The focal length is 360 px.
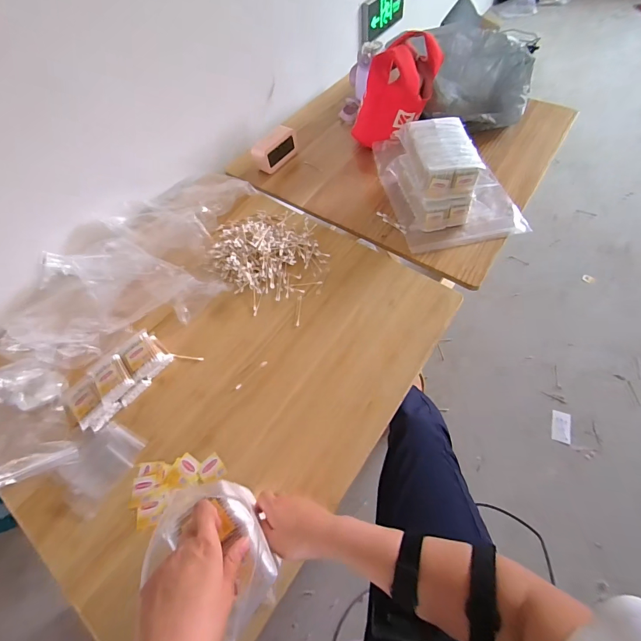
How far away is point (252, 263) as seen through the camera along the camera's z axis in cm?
78.9

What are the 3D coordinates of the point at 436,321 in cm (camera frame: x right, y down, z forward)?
(23.6, -0.1, 70.6)

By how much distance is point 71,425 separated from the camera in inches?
26.97

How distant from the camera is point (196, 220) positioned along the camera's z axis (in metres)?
0.828

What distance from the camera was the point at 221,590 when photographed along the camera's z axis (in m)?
0.350

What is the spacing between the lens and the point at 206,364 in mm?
725

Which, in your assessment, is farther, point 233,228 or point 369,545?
point 233,228

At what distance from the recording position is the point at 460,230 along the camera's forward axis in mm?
829

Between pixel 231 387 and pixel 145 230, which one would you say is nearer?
pixel 231 387

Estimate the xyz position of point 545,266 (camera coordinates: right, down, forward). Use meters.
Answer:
(0.967, -0.234, 1.456)

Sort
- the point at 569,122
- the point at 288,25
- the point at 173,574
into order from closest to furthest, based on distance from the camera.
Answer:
1. the point at 173,574
2. the point at 569,122
3. the point at 288,25

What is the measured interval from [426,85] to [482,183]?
1.263 ft

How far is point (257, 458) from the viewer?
24.64 inches

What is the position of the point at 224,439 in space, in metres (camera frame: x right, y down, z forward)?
(-0.165, 0.203, 0.652)

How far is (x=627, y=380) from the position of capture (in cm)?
117.1

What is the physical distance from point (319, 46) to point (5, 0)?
0.969m

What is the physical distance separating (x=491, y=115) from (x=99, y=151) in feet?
3.487

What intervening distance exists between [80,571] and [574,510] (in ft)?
3.969

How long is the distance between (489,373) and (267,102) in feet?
3.888

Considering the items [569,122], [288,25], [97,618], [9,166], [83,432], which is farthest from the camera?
[288,25]

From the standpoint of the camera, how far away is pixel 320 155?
100.5cm

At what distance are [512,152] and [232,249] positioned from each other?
32.27 inches

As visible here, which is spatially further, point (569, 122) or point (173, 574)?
point (569, 122)
